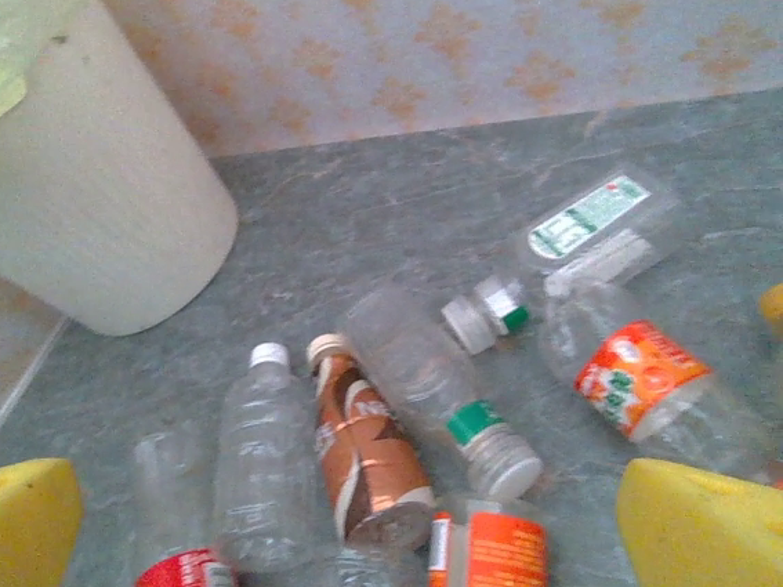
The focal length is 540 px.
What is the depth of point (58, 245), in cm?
45.6
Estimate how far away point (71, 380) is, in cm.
56.4
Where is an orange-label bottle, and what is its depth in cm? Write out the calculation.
Pixel: (640, 365)
Endpoints: (602, 412), (672, 342)
Size in the image = √((672 − 602)² + (412 − 342)²) = 99 px
True size ≈ 5.3 cm
Depth = focal length × true size ÷ size in the image = 540 × 5.3 ÷ 99 = 28.9 cm
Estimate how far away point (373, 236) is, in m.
0.51
